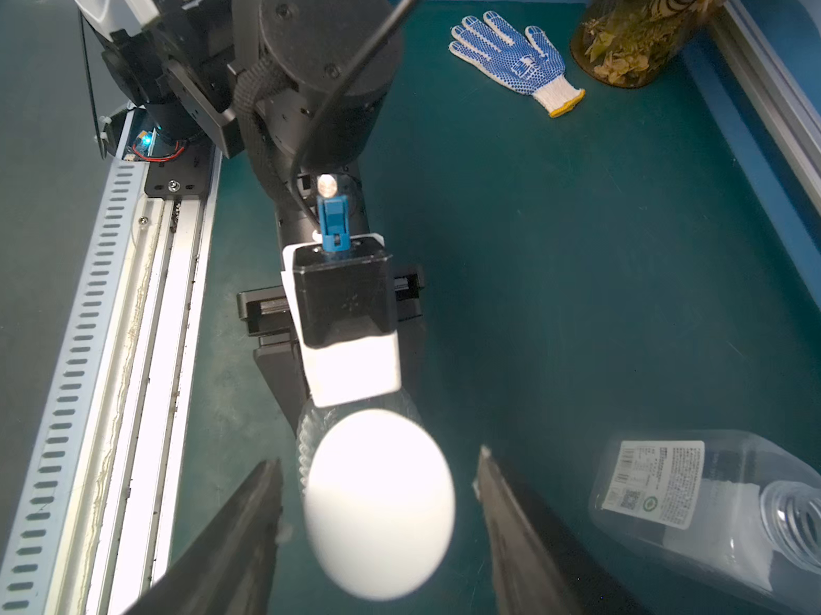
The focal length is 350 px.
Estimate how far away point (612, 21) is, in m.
0.503
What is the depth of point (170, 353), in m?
0.360
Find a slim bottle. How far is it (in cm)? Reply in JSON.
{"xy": [707, 500], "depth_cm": 22.8}
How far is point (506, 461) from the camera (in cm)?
34.1
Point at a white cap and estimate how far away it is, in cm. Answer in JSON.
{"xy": [379, 493], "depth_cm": 8.6}
